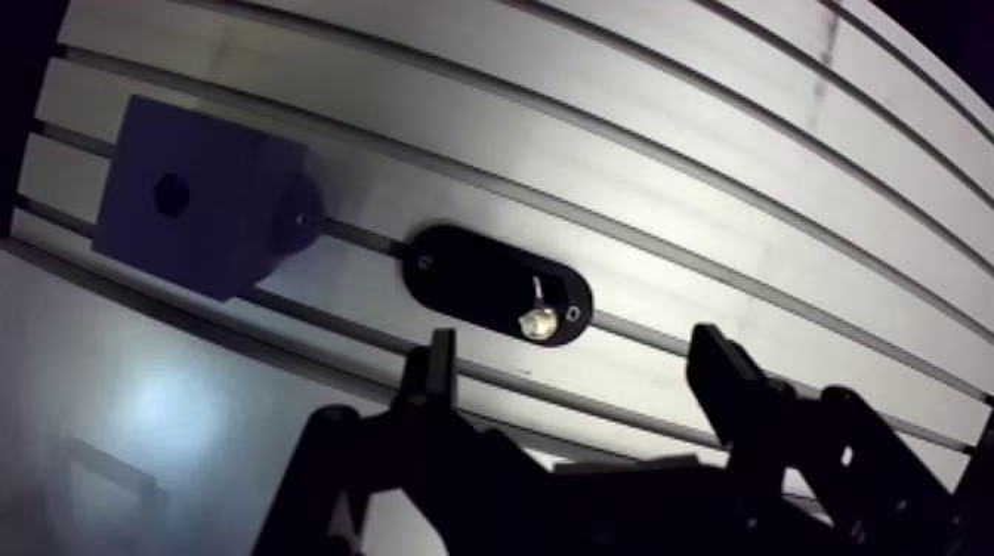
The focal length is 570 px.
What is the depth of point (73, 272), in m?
0.284
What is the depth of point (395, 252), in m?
0.305
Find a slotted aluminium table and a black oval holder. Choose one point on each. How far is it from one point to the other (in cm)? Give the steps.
Slotted aluminium table: pixel (667, 161), depth: about 30.6 cm
Black oval holder: pixel (471, 274), depth: about 29.2 cm
Offset across the image: about 12.9 cm
Depth offset = 30.6 - 29.2 = 1.4 cm
Distance = sqrt(offset across the image^2 + depth offset^2) = sqrt(12.9^2 + 1.4^2) = 13.0 cm
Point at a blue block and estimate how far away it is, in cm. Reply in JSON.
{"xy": [207, 215], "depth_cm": 22.1}
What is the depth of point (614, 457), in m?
0.327
